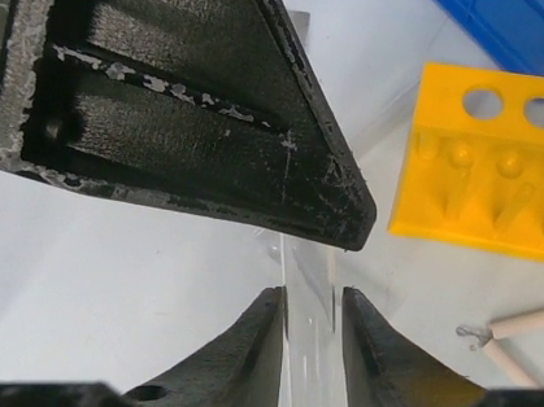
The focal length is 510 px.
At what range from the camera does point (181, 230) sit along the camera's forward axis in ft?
1.249

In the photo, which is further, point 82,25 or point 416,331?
point 416,331

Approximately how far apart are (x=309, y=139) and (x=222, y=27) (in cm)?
2.9

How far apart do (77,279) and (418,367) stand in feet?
1.140

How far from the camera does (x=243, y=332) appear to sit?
0.106 meters

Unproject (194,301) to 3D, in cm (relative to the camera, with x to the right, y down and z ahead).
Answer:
(-5.5, 7.0, 36.1)

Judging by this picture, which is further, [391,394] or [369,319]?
[369,319]

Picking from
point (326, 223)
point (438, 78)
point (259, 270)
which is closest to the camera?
point (326, 223)

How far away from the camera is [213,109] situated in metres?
0.107

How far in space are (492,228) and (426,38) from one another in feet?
0.531

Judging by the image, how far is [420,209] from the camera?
1.094ft

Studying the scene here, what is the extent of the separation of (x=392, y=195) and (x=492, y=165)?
70 millimetres

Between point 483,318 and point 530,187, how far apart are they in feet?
0.300

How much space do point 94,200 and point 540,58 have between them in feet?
1.105

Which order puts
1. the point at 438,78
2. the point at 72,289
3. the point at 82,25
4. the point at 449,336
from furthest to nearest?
1. the point at 72,289
2. the point at 449,336
3. the point at 438,78
4. the point at 82,25

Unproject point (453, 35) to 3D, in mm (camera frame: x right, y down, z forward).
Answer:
(139, -128, 387)

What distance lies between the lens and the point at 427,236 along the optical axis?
335 millimetres

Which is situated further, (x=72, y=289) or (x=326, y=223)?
(x=72, y=289)

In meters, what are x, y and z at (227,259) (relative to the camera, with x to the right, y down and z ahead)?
(-0.031, 0.041, 0.365)

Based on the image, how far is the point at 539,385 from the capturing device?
29.1cm

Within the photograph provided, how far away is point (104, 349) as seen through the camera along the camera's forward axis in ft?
1.191

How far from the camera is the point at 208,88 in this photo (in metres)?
0.106

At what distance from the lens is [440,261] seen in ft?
1.092
